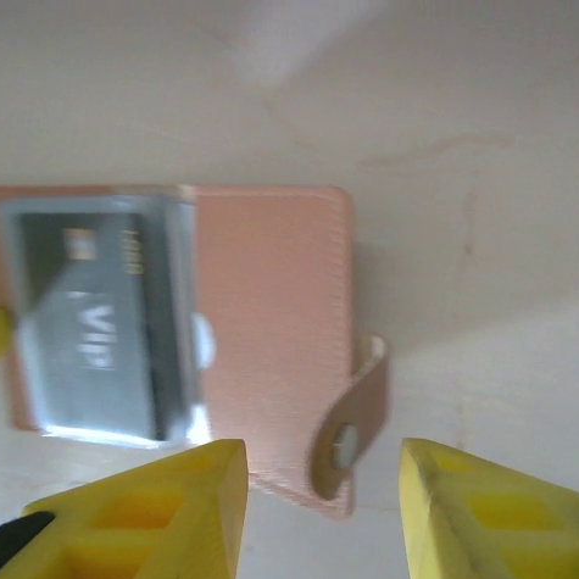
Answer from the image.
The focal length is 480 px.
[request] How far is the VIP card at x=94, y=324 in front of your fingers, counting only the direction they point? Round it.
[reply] approx. 8 cm
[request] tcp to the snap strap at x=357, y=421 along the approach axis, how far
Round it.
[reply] approx. 5 cm
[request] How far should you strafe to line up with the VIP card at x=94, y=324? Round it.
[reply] 8 cm to the left
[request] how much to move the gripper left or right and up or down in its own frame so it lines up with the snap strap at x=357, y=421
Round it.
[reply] 1 cm to the right, 3 cm down
